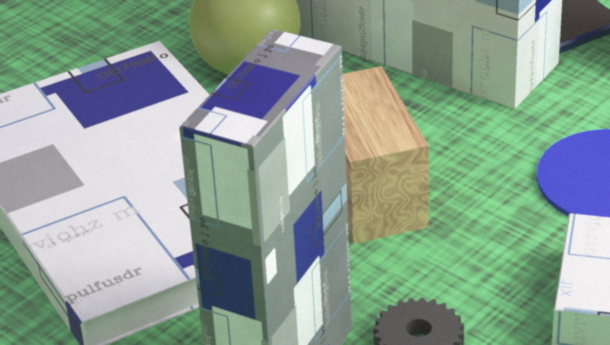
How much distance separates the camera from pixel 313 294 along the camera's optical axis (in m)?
0.856

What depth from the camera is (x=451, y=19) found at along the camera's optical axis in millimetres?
1065

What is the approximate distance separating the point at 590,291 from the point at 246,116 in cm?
23.7

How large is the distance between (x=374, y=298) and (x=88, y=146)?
0.209 meters

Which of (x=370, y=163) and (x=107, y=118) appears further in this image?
(x=107, y=118)

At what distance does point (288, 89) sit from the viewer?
0.779 meters

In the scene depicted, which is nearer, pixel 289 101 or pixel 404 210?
pixel 289 101

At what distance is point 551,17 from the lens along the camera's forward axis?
42.42 inches

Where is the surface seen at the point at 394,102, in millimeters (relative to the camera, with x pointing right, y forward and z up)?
(52, 985, 41)

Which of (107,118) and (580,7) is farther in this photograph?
(580,7)

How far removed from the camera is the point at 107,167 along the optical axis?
100.9 cm

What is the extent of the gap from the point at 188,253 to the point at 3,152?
15.5 cm

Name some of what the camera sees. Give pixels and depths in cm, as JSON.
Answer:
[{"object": "box", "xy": [271, 198], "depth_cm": 77.8}]

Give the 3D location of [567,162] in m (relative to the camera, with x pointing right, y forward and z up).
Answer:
(0.159, 1.023, 0.006)

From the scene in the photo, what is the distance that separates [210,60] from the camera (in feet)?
3.593

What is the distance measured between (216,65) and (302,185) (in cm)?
30.6

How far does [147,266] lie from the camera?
0.935m

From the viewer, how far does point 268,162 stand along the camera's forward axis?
0.765 metres
